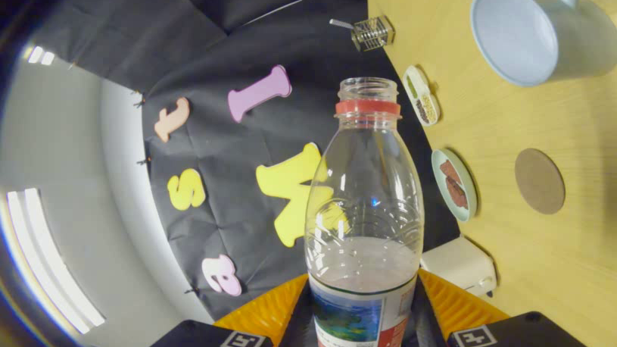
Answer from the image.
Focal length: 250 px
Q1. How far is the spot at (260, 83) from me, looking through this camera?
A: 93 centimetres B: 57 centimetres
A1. A

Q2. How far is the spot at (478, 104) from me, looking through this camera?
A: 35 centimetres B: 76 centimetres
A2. A

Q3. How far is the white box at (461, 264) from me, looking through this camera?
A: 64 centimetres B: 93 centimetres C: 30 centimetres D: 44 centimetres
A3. D

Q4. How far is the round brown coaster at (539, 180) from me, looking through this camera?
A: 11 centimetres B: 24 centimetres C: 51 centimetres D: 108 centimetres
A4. B

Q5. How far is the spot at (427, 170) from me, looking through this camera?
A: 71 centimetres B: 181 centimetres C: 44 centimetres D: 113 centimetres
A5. A

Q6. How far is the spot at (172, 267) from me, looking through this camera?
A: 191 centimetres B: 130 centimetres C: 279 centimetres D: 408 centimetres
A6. B

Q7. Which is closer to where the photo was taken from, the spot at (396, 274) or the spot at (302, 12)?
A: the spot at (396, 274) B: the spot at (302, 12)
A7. A

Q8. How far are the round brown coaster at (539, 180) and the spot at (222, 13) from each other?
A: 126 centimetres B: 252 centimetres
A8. A

